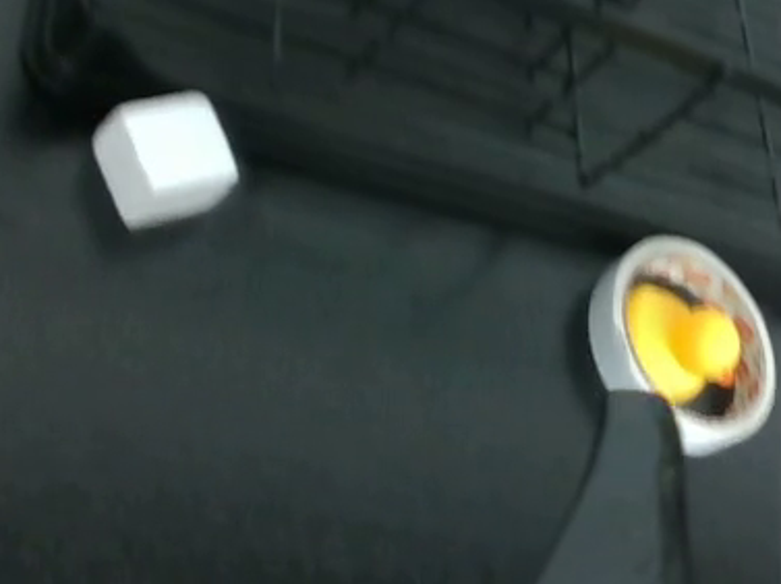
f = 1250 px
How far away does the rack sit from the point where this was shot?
54.9 cm
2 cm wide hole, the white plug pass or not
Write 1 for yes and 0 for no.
0
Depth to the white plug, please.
44.1 cm
